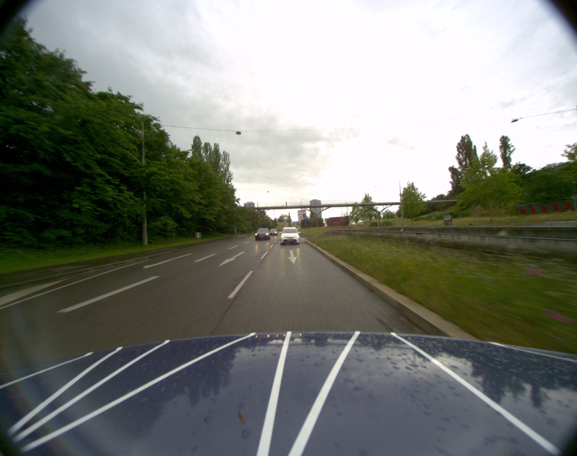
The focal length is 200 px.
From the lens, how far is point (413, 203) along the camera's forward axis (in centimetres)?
5117

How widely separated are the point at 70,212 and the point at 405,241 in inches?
776

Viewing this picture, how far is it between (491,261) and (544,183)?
62.2m

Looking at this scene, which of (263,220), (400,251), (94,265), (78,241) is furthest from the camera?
(263,220)

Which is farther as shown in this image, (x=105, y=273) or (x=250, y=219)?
(x=250, y=219)

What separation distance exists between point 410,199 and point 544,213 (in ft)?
98.1

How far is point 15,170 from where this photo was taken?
35.3 feet

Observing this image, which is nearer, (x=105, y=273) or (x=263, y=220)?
(x=105, y=273)

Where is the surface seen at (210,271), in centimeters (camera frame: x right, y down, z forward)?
(-319, 168, 821)

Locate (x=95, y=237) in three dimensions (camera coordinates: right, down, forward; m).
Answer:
(-14.02, 0.49, 14.61)

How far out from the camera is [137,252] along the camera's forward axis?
1433 cm

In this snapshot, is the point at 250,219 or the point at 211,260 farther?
the point at 250,219

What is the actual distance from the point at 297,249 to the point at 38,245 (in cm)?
1474

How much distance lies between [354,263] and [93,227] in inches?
664

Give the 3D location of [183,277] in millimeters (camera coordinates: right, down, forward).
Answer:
(-3777, 1697, 7207)

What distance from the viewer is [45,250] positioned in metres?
11.7

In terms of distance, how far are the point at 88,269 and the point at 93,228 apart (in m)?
7.13

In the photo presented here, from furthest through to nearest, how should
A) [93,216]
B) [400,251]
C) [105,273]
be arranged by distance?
[93,216] > [105,273] > [400,251]

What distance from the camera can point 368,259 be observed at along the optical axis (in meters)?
7.09

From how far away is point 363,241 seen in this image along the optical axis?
11.1m

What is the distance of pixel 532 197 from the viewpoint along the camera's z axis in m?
43.3

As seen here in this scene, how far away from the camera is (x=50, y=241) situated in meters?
11.7

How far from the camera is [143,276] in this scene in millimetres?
7576
